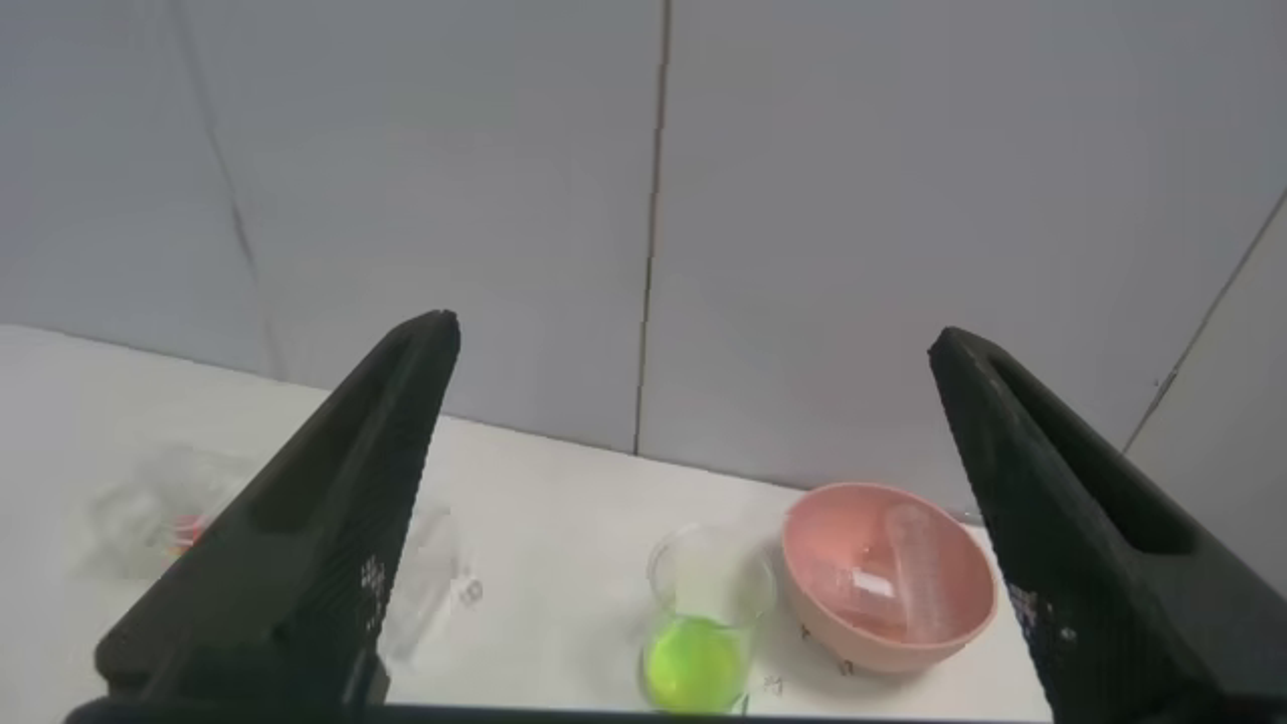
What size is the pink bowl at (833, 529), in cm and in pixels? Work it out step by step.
True size ≈ 14.9 cm
Edge pixels: (816, 491), (947, 656)
Size in the image = √((947 - 816)² + (656 - 491)²) = 211 px
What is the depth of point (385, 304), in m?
0.622
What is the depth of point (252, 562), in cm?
7.1
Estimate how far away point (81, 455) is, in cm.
62.2
